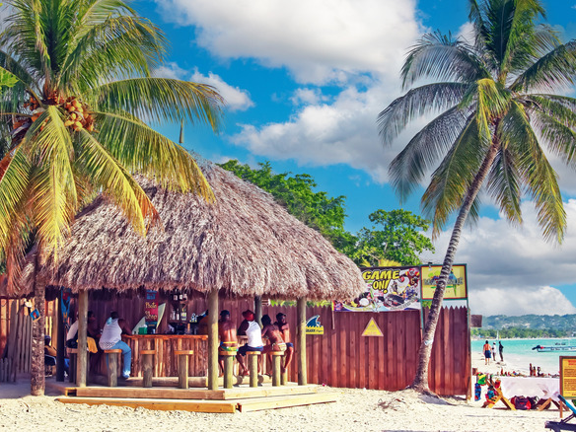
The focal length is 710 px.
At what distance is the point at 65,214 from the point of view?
1209 centimetres

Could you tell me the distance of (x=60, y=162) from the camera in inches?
457

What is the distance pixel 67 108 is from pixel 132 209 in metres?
2.40

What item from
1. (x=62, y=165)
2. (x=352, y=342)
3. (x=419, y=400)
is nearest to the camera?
(x=62, y=165)

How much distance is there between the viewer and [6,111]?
1282 centimetres

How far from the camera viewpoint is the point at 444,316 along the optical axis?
16.5 m

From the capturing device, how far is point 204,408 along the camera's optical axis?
39.3ft

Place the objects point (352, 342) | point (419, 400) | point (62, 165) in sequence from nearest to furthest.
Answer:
1. point (62, 165)
2. point (419, 400)
3. point (352, 342)

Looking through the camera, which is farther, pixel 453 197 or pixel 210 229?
pixel 453 197

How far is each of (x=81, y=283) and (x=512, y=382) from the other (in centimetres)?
871

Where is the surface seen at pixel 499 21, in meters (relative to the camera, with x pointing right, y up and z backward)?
(4.95, 4.56, -16.76)

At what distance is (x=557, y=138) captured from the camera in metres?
16.3

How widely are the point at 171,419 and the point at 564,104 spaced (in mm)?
11319

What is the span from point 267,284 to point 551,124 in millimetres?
8151

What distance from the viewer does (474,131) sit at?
1625 cm

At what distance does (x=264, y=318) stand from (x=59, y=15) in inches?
276

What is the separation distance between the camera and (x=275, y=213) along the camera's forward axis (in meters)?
15.5

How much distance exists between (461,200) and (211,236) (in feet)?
24.6

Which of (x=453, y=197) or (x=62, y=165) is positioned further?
(x=453, y=197)

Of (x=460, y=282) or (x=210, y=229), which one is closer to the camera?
(x=210, y=229)

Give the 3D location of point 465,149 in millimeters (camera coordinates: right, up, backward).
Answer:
(4043, 1521, -16338)

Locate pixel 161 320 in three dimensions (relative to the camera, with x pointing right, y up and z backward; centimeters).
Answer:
(-279, -229, -1560)

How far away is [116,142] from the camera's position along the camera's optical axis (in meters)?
12.7
